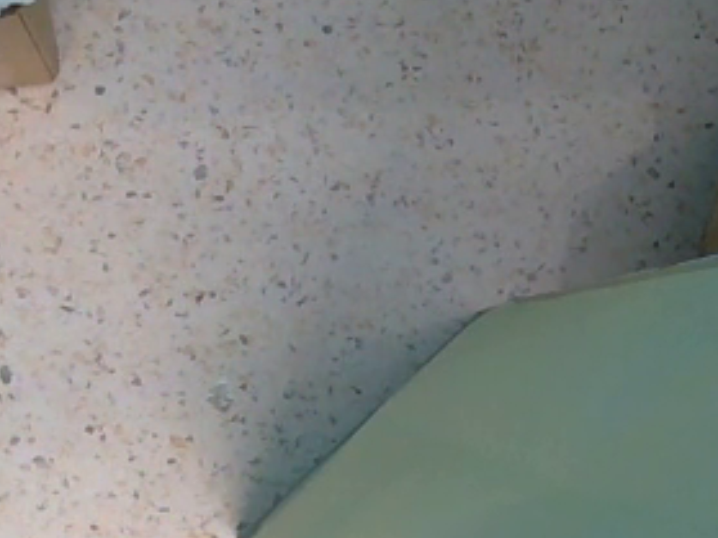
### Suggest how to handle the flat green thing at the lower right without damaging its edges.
Move it gently, without knocking its edges.

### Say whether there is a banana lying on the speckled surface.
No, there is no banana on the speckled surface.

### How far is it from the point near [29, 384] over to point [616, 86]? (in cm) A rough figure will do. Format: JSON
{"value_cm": 22}

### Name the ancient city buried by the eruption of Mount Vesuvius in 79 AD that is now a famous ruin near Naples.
Pompeii

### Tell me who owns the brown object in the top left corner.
Can't tell from a photo.

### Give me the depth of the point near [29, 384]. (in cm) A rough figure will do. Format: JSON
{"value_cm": 31}

